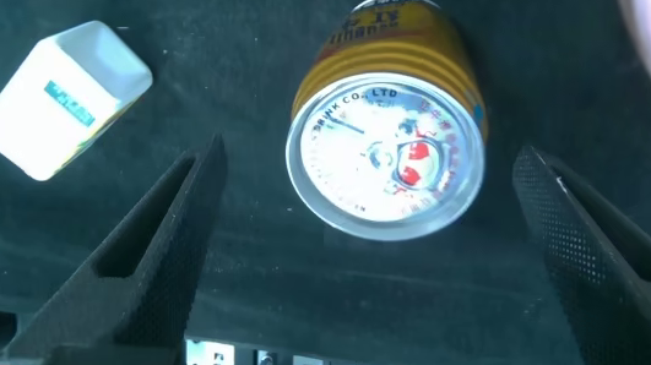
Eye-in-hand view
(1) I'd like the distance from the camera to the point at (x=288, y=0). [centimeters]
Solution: approximately 18.0 centimeters
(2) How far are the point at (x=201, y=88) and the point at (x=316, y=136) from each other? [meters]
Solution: approximately 0.124 meters
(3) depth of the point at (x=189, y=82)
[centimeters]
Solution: approximately 21.5 centimeters
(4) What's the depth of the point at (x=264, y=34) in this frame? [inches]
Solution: approximately 7.5 inches
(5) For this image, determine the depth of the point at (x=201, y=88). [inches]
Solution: approximately 8.5 inches
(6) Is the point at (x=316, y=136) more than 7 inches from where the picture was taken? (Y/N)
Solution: N
